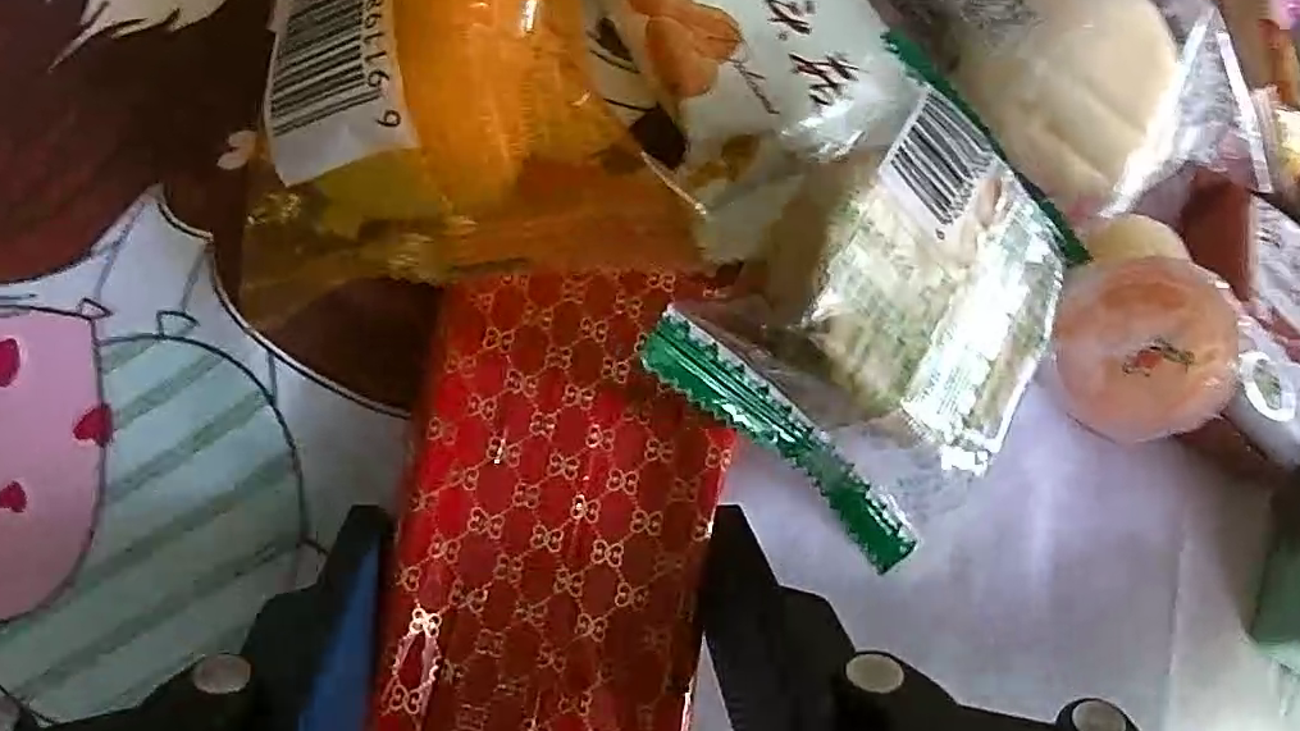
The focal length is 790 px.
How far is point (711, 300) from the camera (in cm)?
11.8
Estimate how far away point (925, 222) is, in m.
0.109
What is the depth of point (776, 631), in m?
0.085
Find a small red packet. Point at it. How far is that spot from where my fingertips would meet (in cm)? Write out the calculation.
Where the fingertips would meet: pixel (536, 531), depth ≈ 13.1 cm
Small red packet: pixel (538, 633), depth ≈ 10.3 cm
Ahead = object depth − fingertip depth = 10.3 − 13.1 = -2.8 cm
Right of the fingertips ≈ 0.0 cm
Down from the fingertips ≈ 0.7 cm
Total distance = √(ahead² + right² + down²) = √((-2.8)² + 0.0² + 0.7²) = 2.9 cm
